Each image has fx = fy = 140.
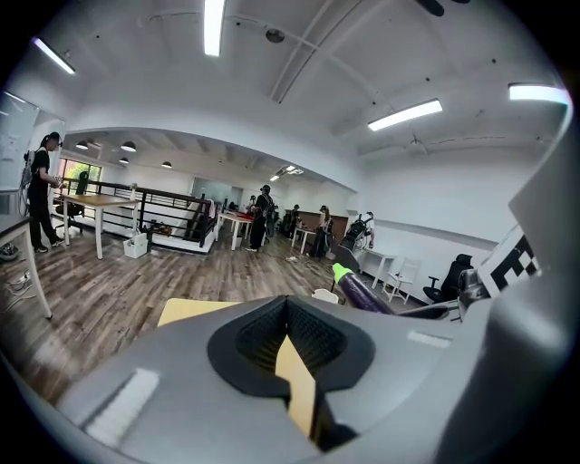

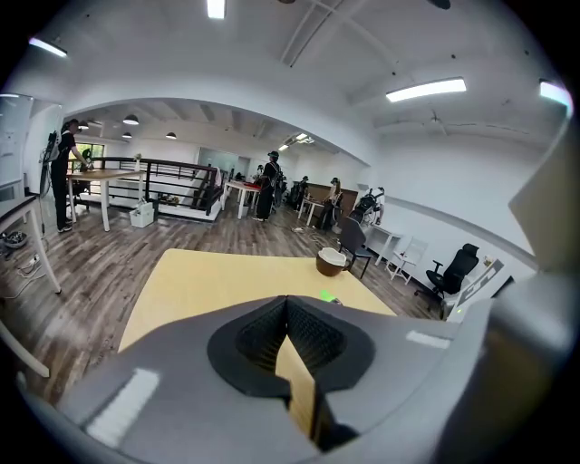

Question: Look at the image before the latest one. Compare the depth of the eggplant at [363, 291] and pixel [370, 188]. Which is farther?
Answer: Pixel [370, 188].

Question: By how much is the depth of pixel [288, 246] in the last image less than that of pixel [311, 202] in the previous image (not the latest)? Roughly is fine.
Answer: 3.4 m.

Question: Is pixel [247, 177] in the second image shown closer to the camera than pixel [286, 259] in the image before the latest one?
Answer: No.

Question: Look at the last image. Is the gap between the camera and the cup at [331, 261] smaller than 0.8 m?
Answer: Yes.

